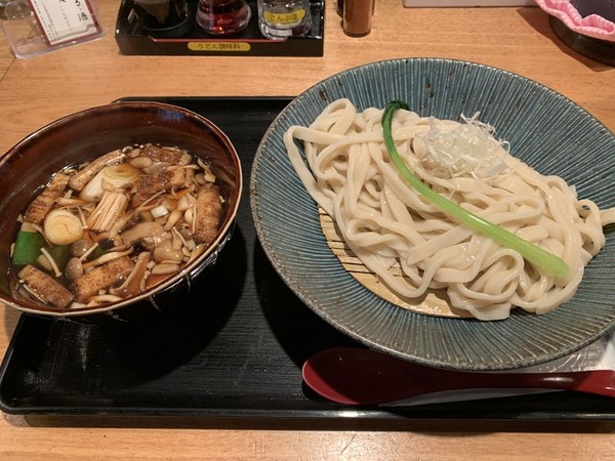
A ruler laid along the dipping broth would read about fifteen centimetres.
